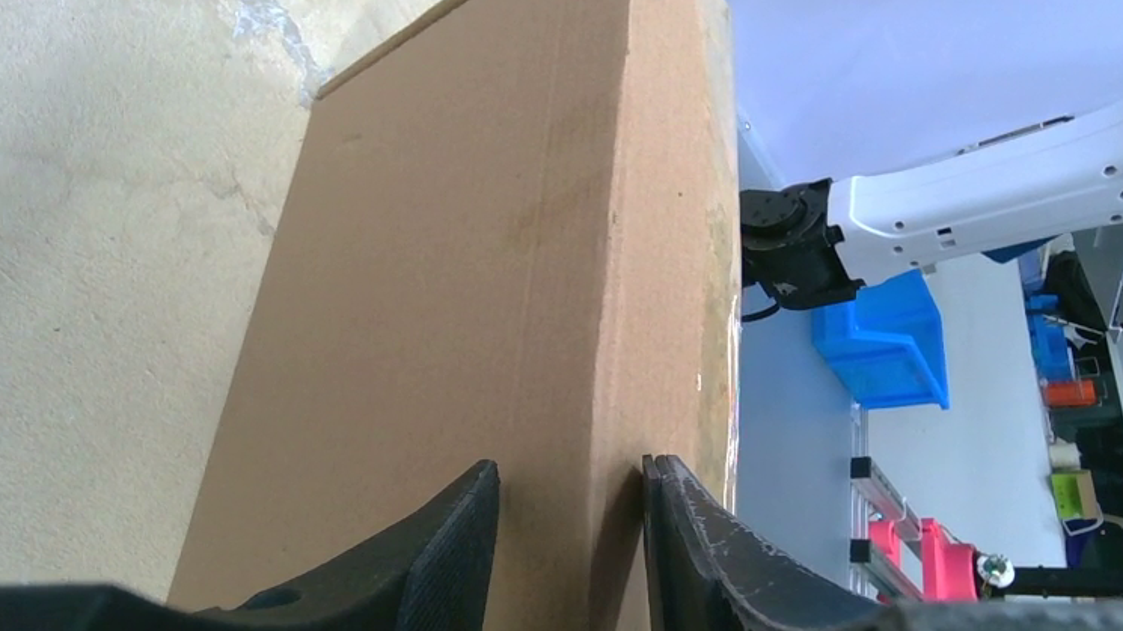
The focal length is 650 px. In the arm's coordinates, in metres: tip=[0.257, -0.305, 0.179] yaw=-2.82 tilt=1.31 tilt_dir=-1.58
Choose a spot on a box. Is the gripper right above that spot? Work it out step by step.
Box: at (493, 315)
Where the gripper would land: (578, 465)
Error right in the picture ≈ -0.003 m
Error up in the picture ≈ 0.043 m
Picture right, in the arm's axes = (cos(yaw), sin(yaw)) = (cos(-2.82), sin(-2.82)) = (-0.949, -0.316)
Picture up, in the arm's axes = (-sin(yaw), cos(yaw)) = (0.316, -0.949)
Move = error right × picture right + error up × picture up = -0.003 × (-0.949, -0.316) + 0.043 × (0.316, -0.949) = (0.016, -0.040) m
Goal = tip + move = (0.257, -0.305) + (0.016, -0.040) = (0.273, -0.345) m
Distance to move = √(0.016² + (-0.040)²) = 0.043 m
Lined up (within 0.02 m)? 0.043 ≥ 0.02, so no
